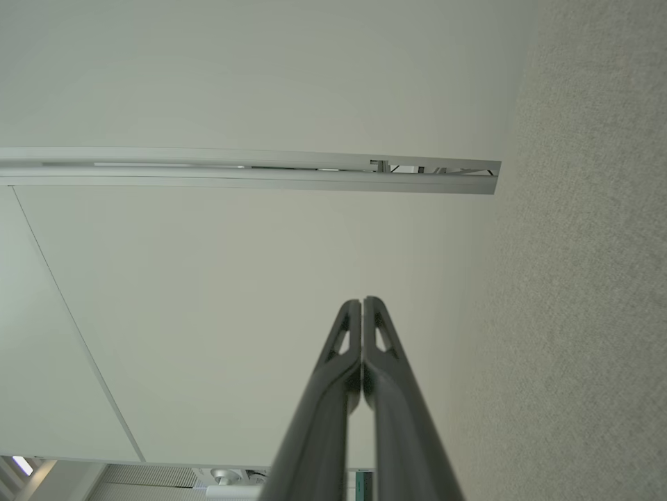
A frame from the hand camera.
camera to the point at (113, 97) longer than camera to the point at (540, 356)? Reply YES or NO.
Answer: YES.
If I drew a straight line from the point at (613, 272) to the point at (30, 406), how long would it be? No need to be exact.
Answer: About 1463 mm.
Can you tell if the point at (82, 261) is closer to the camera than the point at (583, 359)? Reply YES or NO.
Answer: NO.
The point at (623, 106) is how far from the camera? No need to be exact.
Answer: About 182 mm.
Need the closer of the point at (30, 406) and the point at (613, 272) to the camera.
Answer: The point at (613, 272).
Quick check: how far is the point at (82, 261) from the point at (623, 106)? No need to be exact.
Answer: About 1000 mm.
